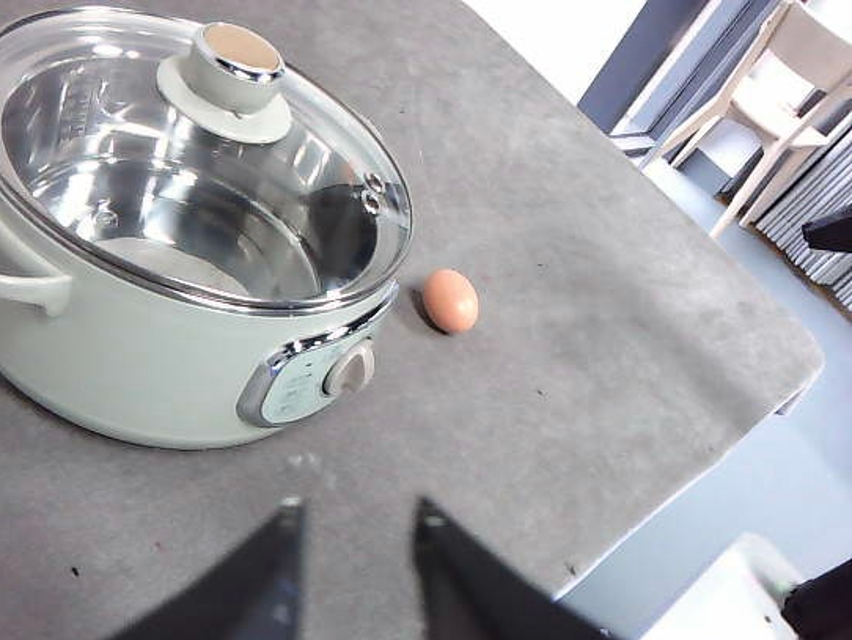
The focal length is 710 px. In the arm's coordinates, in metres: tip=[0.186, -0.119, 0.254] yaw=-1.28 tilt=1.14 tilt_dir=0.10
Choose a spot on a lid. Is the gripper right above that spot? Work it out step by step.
Lid: pixel (220, 205)
Going straight down, the gripper lands: below the image
Offset right in the image ≈ -0.024 m
Offset up in the image ≈ 0.355 m
Image right, in the arm's axes = (cos(yaw), sin(yaw)) = (cos(-1.28), sin(-1.28)) = (0.287, -0.958)
Image up, in the arm's axes = (-sin(yaw), cos(yaw)) = (0.958, 0.287)
Move = offset right × image right + offset up × image up = -0.024 × (0.287, -0.958) + 0.355 × (0.958, 0.287) = (0.333, 0.125) m
New position = tip + move = (0.186, -0.119) + (0.333, 0.125) = (0.519, 0.006) m
Distance to move = √(0.333² + 0.125²) = 0.356 m
Lined up (within 0.02 m)? 0.356 ≥ 0.02, so no
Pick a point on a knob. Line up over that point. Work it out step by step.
Knob: pixel (351, 373)
Going straight down, the gripper lands: below the image
Offset right in the image ≈ 0.063 m
Offset up in the image ≈ 0.203 m
Image right, in the arm's axes = (cos(yaw), sin(yaw)) = (cos(-1.28), sin(-1.28)) = (0.287, -0.958)
Image up, in the arm's axes = (-sin(yaw), cos(yaw)) = (0.958, 0.287)
Move = offset right × image right + offset up × image up = 0.063 × (0.287, -0.958) + 0.203 × (0.958, 0.287) = (0.213, -0.002) m
New position = tip + move = (0.186, -0.119) + (0.213, -0.002) = (0.399, -0.121) m
Distance to move = √(0.213² + (-0.002)²) = 0.213 m
Lined up before moving (within 0.02 m)? 0.213 ≥ 0.02, so no
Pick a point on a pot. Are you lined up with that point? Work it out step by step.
Pot: pixel (172, 252)
Going straight down, the gripper lands: below the image
Offset right in the image ≈ -0.048 m
Offset up in the image ≈ 0.338 m
Image right, in the arm's axes = (cos(yaw), sin(yaw)) = (cos(-1.28), sin(-1.28)) = (0.287, -0.958)
Image up, in the arm's axes = (-sin(yaw), cos(yaw)) = (0.958, 0.287)
Move = offset right × image right + offset up × image up = -0.048 × (0.287, -0.958) + 0.338 × (0.958, 0.287) = (0.310, 0.143) m
New position = tip + move = (0.186, -0.119) + (0.310, 0.143) = (0.496, 0.024) m
Distance to move = √(0.310² + 0.143²) = 0.341 m
Lined up (within 0.02 m)? 0.341 ≥ 0.02, so no
